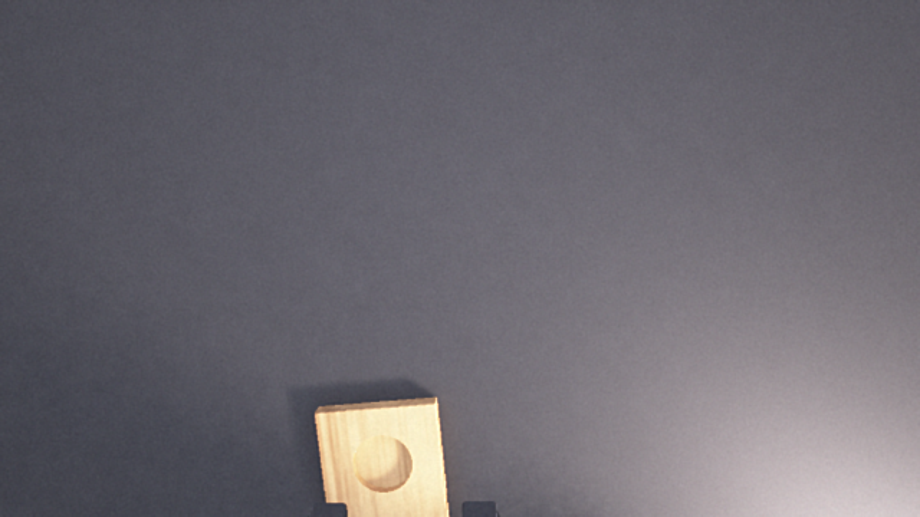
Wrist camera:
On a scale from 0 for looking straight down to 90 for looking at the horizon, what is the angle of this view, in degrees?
7
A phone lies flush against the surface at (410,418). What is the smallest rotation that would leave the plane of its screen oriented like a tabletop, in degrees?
0
